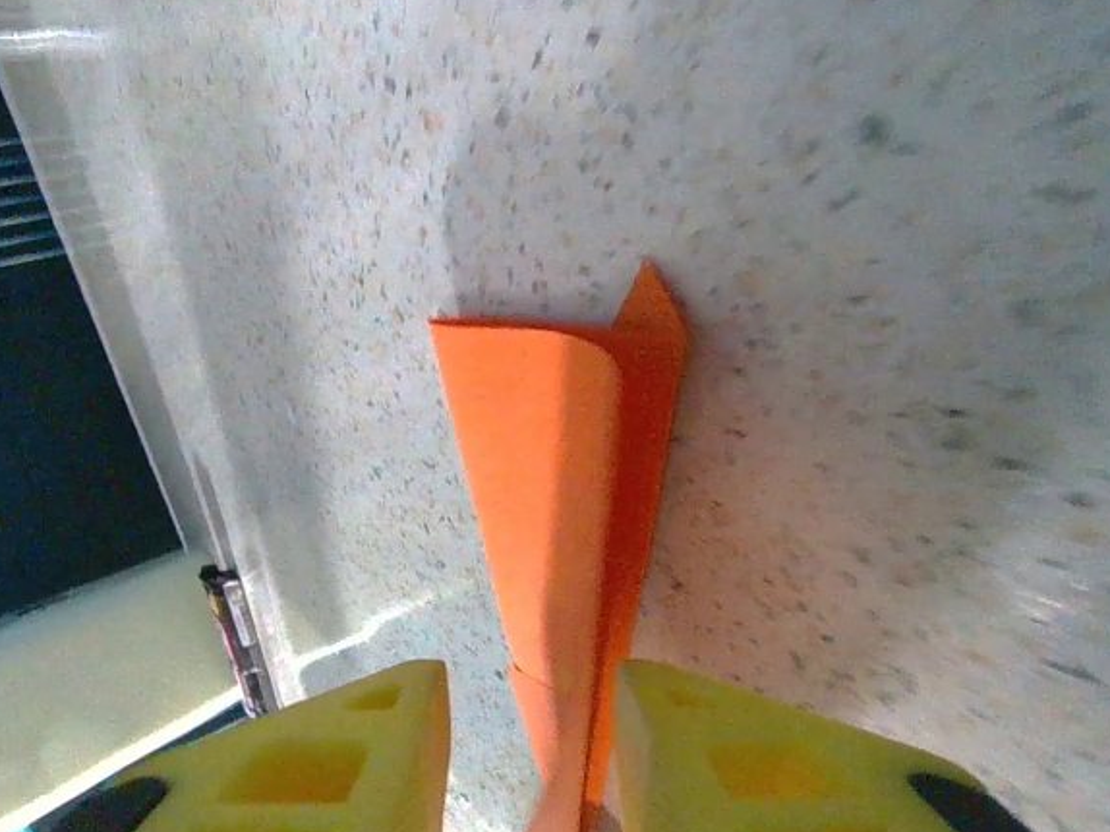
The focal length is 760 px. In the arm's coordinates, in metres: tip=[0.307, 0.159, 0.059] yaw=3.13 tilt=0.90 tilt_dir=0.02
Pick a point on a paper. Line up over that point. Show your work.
Paper: pixel (565, 467)
Where the gripper would land: (778, 539)
Offset right in the picture ≈ -0.046 m
Offset up in the picture ≈ -0.006 m, after correcting for the viewing angle (in raw pixels, the point is above the landing spot)
Picture right, in the arm's axes = (cos(yaw), sin(yaw)) = (cos(3.13), sin(3.13)) = (-1.000, 0.012)
Picture up, in the arm's axes = (-sin(yaw), cos(yaw)) = (-0.012, -1.000)
Move = offset right × picture right + offset up × picture up = -0.046 × (-1.000, 0.012) + (-0.006) × (-0.012, -1.000) = (0.046, 0.005) m
Goal = tip + move = (0.307, 0.159) + (0.046, 0.005) = (0.353, 0.164) m
Distance to move = √(0.046² + 0.005²) = 0.046 m
Already lined up (within 0.02 m)? 0.046 ≥ 0.02, so no
